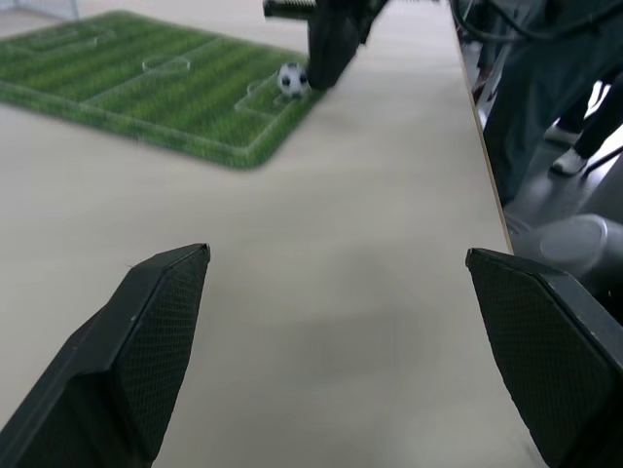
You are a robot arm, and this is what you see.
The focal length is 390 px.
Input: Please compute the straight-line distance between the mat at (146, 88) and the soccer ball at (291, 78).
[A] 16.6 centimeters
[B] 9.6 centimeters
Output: B
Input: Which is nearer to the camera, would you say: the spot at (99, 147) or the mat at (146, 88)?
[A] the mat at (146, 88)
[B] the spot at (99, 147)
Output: B
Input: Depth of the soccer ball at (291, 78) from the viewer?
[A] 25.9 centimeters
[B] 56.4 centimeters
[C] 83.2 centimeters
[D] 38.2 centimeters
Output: A
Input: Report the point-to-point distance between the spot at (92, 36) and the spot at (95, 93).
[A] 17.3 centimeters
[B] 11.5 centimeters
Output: B
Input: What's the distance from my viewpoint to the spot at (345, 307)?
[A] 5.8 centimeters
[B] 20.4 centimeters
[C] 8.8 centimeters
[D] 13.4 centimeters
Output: D
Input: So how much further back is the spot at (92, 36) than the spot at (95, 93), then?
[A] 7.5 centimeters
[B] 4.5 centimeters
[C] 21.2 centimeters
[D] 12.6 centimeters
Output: A
